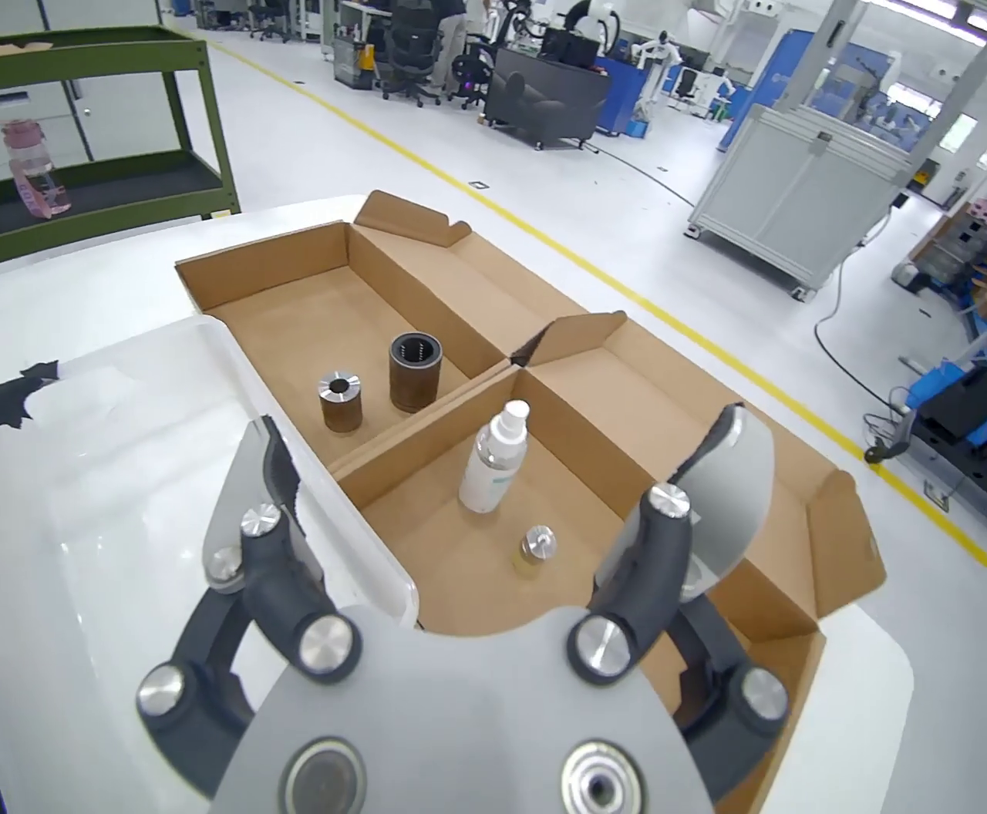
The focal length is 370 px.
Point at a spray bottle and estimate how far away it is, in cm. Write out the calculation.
Position in the image: (493, 462)
Edge pixels: (472, 447), (521, 464)
Size in the image = √((521 - 472)² + (464 - 447)²) = 52 px
True size ≈ 3.9 cm
Distance from the camera = focal length × true size / size in the image = 370 × 3.9 / 52 = 27.8 cm
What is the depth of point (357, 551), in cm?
22.4
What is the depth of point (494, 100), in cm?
317.7
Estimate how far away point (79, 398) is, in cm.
26.9
